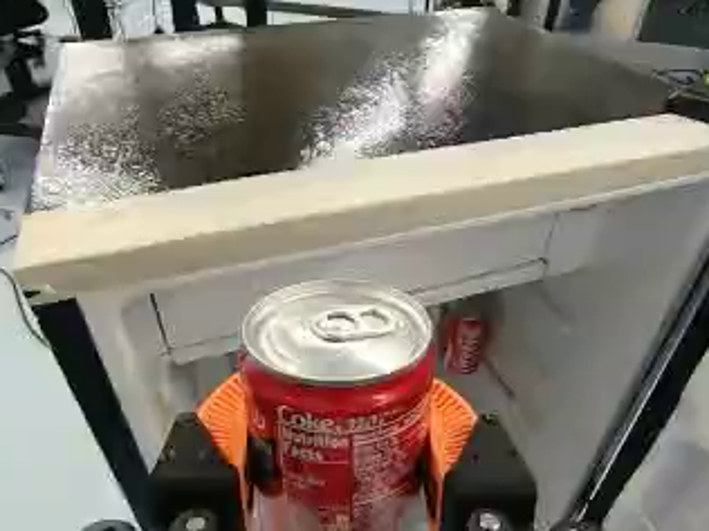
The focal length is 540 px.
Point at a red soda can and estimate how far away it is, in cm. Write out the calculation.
Position in the image: (335, 478)
Edges: (268, 450), (420, 450)
Apparent span = 420 − 268 = 152 px
Real span ≈ 4.4 cm
Depth = focal length × real span ÷ apparent span = 540 × 4.4 ÷ 152 = 15.6 cm
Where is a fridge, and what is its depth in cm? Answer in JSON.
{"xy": [389, 207], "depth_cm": 27.7}
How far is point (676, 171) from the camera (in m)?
0.331
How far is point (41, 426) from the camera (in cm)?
112.0
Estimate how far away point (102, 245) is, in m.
0.245
